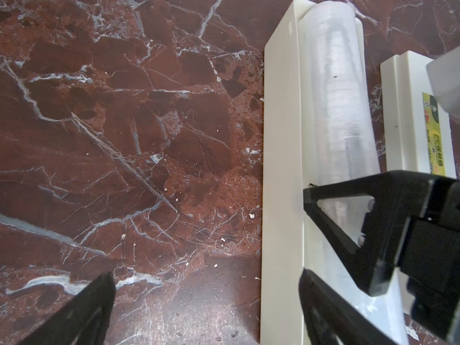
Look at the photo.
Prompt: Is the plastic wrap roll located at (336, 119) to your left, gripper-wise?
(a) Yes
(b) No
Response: b

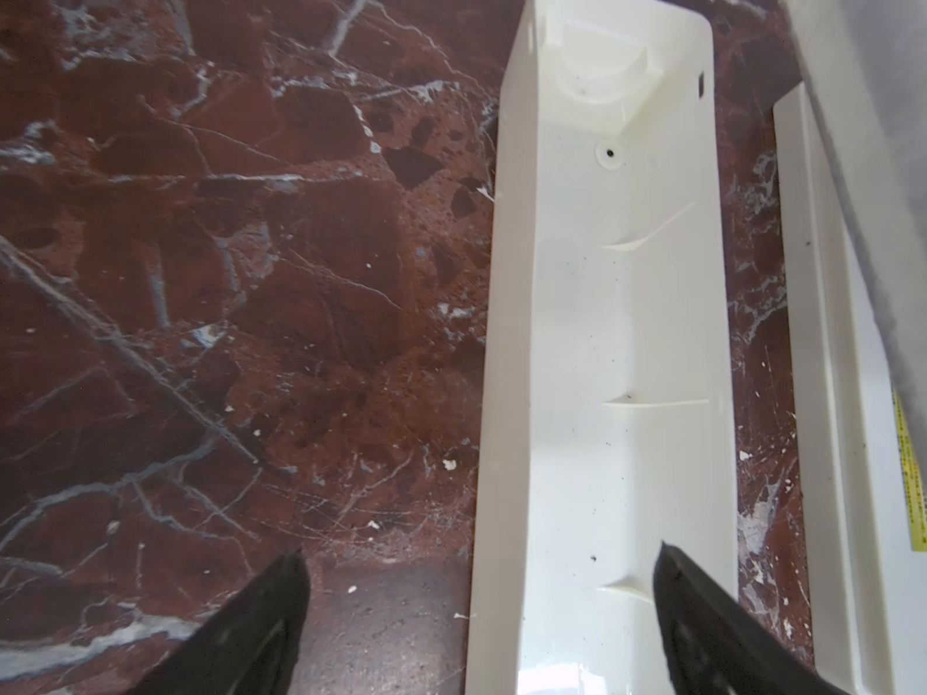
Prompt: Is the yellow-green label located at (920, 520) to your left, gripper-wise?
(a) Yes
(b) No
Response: b

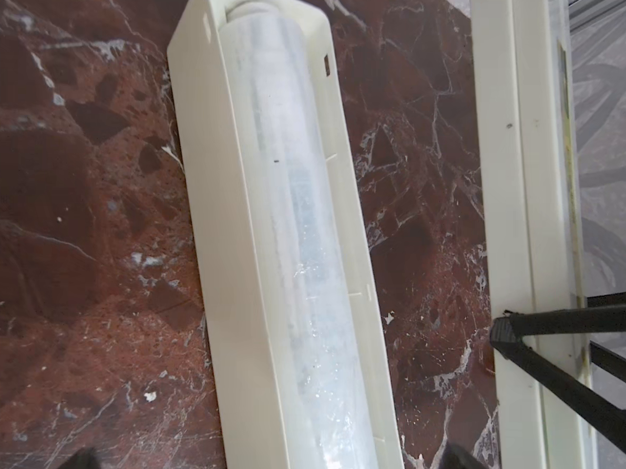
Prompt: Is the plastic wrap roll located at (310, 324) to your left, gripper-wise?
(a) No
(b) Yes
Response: a

